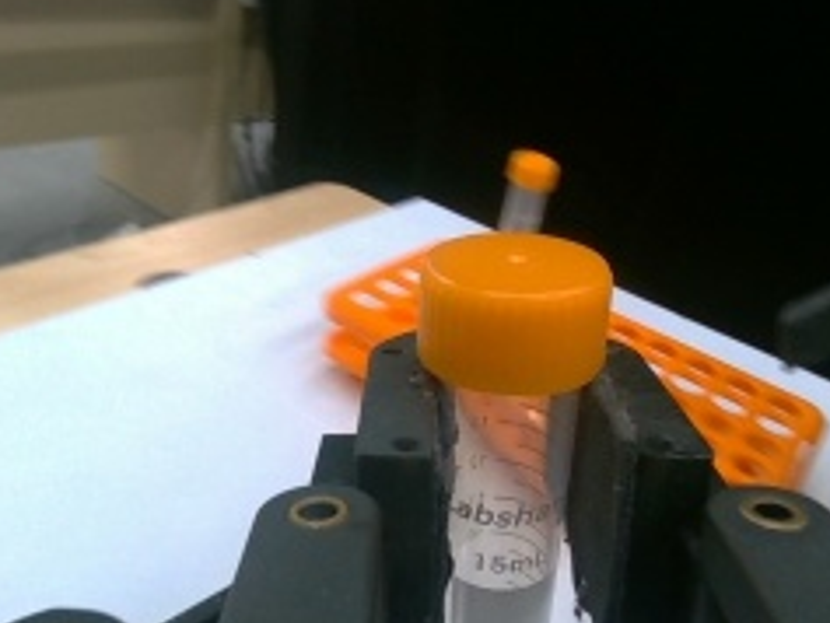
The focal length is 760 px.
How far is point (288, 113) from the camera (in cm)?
147.4
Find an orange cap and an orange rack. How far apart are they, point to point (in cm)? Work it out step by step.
Orange cap: at (516, 288), depth ≈ 8.7 cm
Orange rack: at (758, 421), depth ≈ 37.3 cm
Offset in the image plane ≈ 15.8 cm
Depth offset = 37.3 − 8.7 = 28.6 cm
Total distance = √(offset in the image plane² + depth offset²) = √(15.8² + 28.6²) = 32.7 cm
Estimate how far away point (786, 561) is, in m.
0.07
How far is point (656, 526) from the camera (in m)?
0.08
